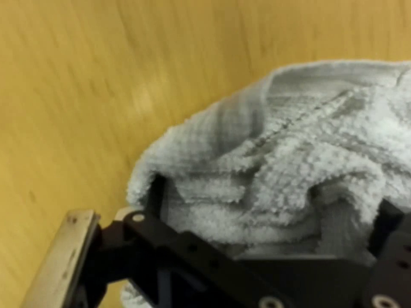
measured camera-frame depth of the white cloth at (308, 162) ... 13.1 centimetres
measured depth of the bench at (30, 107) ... 14.9 centimetres
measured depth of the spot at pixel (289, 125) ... 13.9 centimetres
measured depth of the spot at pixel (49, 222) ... 18.0 centimetres
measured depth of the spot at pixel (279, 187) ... 13.3 centimetres
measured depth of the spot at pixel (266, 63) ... 14.1 centimetres
